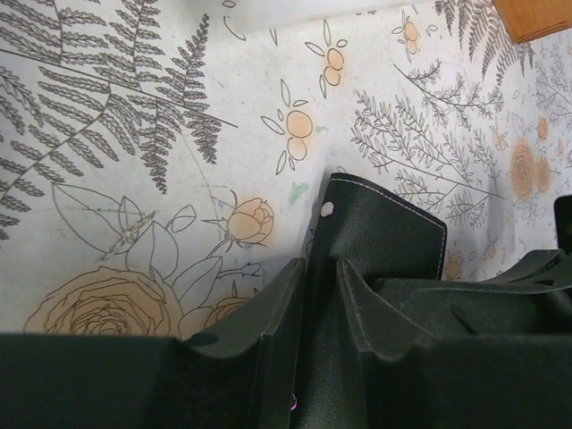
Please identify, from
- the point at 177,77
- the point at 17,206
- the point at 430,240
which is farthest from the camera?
the point at 430,240

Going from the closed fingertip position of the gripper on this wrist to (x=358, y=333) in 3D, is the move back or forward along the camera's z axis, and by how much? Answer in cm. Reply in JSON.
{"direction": "back", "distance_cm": 7.1}

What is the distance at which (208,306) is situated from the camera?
131 millimetres

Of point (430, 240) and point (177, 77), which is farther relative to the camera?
point (430, 240)

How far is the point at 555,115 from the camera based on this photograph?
31.4 cm

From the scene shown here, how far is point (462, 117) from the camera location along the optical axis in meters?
0.223

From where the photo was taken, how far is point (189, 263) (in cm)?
12.7

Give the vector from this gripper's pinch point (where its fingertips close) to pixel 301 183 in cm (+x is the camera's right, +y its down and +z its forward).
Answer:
(-0.6, -3.2, 0.5)

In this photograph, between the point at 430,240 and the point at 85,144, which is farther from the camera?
the point at 430,240

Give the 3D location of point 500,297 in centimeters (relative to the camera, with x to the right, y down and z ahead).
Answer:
(9.2, 3.5, 15.5)

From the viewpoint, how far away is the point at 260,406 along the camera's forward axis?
0.067 meters

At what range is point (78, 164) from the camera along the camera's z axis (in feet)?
0.360

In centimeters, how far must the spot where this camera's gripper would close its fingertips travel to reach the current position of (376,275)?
3.0

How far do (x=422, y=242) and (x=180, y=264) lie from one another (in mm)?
111

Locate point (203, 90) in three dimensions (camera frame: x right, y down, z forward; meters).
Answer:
(-0.027, -0.041, 0.130)

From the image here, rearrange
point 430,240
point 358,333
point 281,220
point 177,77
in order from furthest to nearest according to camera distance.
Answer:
point 430,240
point 281,220
point 177,77
point 358,333

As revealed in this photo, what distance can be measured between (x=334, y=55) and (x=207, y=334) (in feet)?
0.428

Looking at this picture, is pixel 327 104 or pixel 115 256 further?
pixel 327 104

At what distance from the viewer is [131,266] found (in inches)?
4.61

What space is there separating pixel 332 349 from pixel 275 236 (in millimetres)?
50

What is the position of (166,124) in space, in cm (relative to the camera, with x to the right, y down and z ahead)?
(-3.7, -2.8, 12.3)

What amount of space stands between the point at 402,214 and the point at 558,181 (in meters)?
0.241

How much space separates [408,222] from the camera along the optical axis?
17.3 centimetres

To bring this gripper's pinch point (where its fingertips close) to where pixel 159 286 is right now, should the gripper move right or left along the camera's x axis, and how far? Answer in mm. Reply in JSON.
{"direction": "left", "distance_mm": 51}

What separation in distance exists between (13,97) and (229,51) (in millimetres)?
64

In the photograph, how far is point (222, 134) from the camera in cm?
13.4

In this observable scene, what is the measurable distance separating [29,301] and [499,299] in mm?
165
